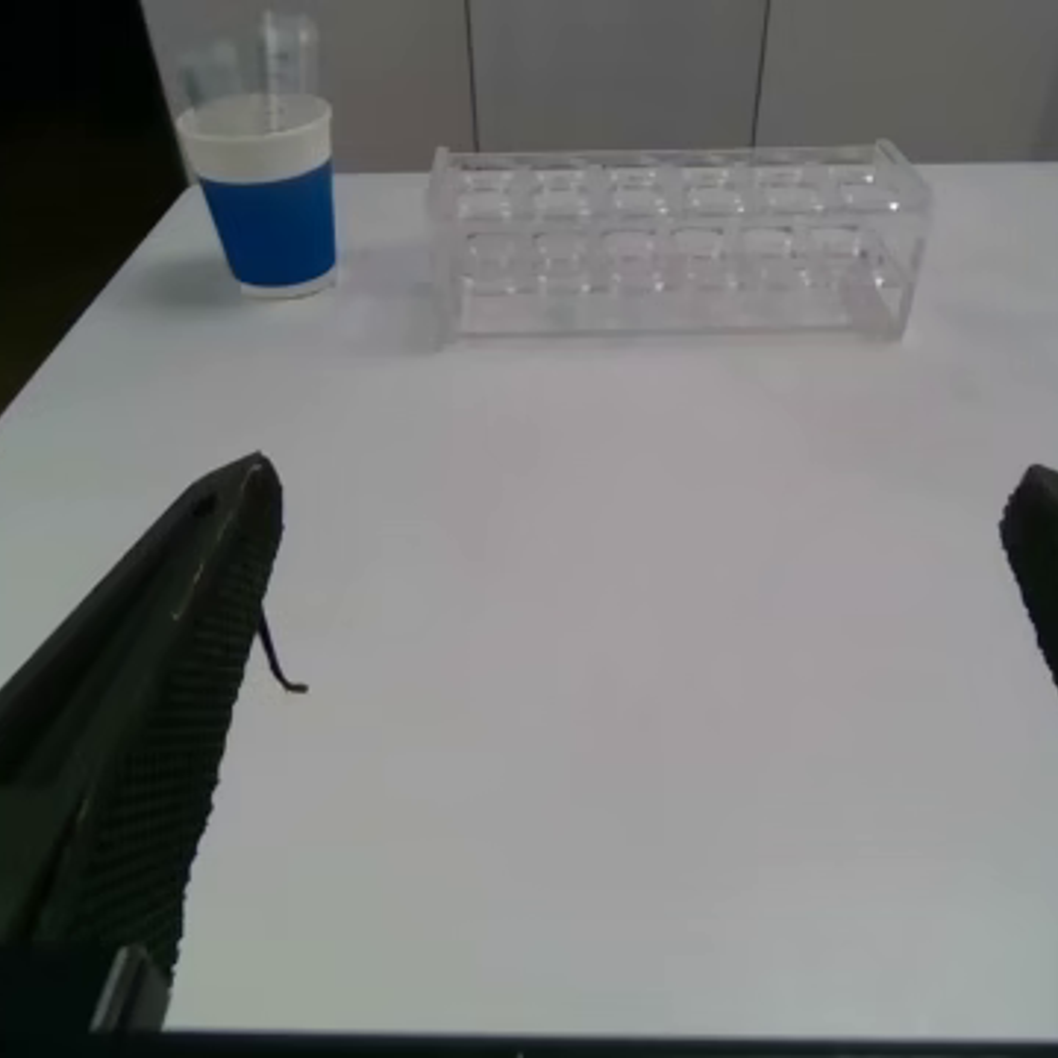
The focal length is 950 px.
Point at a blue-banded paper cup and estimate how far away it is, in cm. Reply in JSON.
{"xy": [254, 136], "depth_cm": 49.1}
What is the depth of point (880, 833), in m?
0.273
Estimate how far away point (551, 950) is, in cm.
25.0
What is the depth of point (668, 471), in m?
0.401
